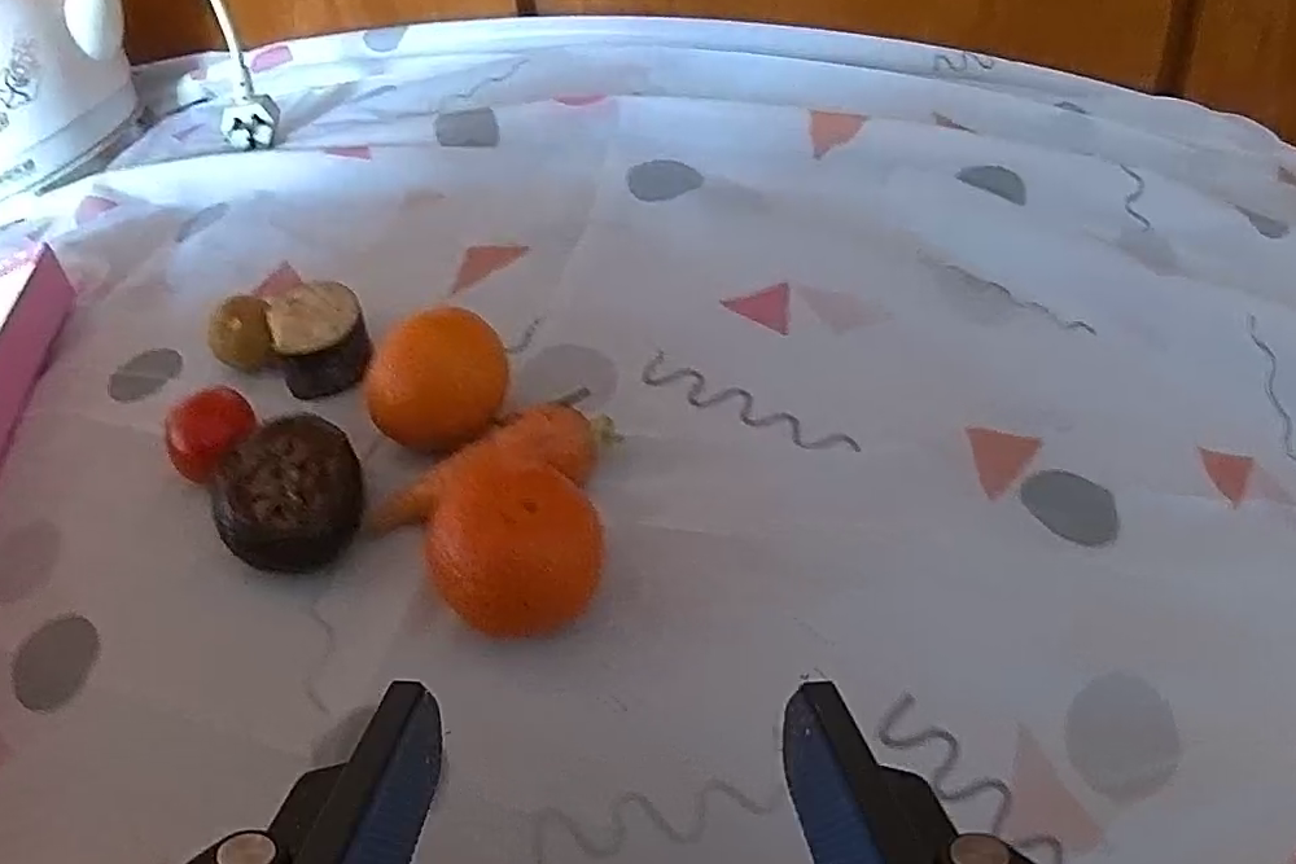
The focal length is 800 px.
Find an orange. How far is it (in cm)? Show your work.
Pixel: (515, 543)
Endpoints: (425, 549), (604, 549)
Span in the image = 604 - 425 = 179 px
Physical span ~ 3.7 cm
Distance from the camera = focal length * physical span / span in the image = 800 * 3.7 / 179 = 16.5 cm
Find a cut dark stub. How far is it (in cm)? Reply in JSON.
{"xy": [314, 321], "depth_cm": 22.9}
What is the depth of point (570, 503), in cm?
16.6
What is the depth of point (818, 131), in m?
0.291
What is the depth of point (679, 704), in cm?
16.4
